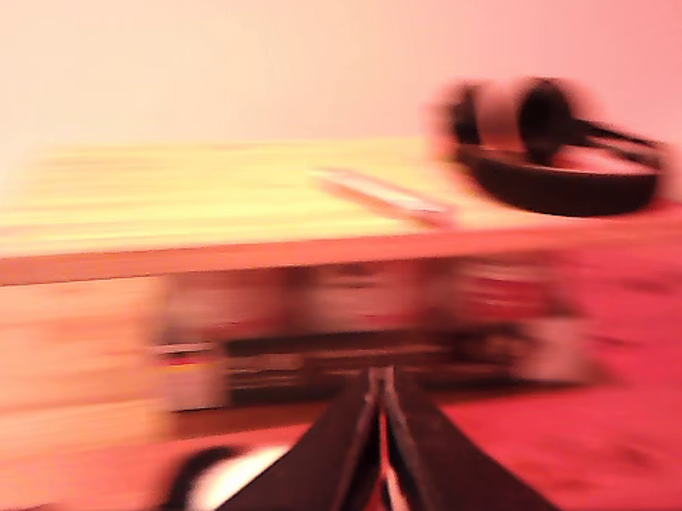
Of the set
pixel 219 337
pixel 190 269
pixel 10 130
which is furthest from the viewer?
pixel 10 130

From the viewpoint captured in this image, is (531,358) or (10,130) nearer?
(531,358)

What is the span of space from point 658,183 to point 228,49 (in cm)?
47.0

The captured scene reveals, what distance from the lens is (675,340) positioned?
55.8 centimetres

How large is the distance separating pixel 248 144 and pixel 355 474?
549mm

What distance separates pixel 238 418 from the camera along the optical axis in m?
0.45

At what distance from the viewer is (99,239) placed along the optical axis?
1.234 ft

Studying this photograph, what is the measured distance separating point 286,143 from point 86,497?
0.36 metres

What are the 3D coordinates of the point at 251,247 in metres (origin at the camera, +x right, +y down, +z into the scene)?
(-0.051, -0.004, 0.369)

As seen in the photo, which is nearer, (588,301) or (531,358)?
(531,358)

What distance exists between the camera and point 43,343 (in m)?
0.56

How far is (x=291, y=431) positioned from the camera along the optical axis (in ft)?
1.45

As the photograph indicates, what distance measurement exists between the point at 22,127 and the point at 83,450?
0.42 m

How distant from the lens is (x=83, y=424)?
1.480 ft

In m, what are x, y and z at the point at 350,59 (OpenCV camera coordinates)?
(0.011, -0.220, 0.720)

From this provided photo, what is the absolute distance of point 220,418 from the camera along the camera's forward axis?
1.489ft

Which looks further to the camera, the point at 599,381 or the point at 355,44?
the point at 355,44

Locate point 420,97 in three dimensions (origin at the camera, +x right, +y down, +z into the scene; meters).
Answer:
(0.092, -0.184, 0.747)

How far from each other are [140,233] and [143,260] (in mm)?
28

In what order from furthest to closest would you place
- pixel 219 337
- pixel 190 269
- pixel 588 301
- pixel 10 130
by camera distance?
pixel 10 130 > pixel 588 301 > pixel 219 337 > pixel 190 269

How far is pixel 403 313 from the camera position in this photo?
44.5 cm

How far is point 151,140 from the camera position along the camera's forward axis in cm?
72.5

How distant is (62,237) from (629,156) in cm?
42.0
